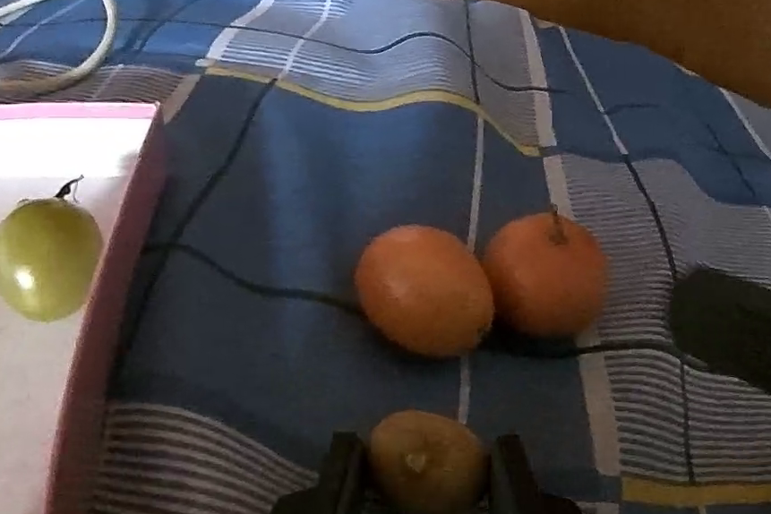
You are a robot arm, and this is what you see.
Question: Would pushing the small orange at (x=420, y=284) to the left, as seen from the camera, move it toward the green fruit at (x=47, y=240)?
Answer: yes

Question: If the camera pans right, will the green fruit at (x=47, y=240) drift toward the middle of the frame?
Answer: no

